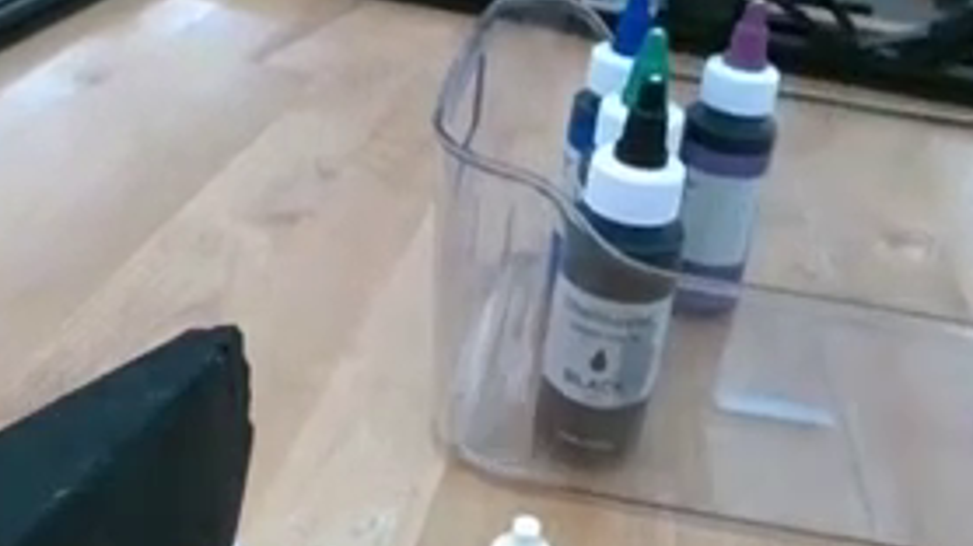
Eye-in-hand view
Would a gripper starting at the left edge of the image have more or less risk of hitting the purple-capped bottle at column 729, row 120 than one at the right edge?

less

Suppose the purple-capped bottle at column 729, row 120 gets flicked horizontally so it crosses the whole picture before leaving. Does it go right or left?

left

